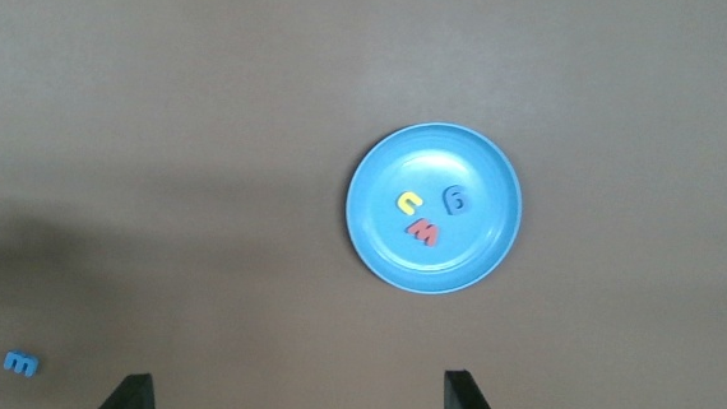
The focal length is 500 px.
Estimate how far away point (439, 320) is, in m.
0.602
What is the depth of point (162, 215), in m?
0.587
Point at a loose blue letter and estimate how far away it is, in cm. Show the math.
Pixel: (19, 365)
Edge pixels: (6, 358), (37, 368)
Apparent size = √((37 − 6)² + (368 − 358)²) = 33 px
Actual size ≈ 4.1 cm
Depth = focal length × actual size ÷ apparent size = 500 × 4.1 ÷ 33 = 62.1 cm
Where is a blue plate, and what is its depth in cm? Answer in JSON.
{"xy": [484, 250], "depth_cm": 57.7}
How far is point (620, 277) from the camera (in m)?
0.591
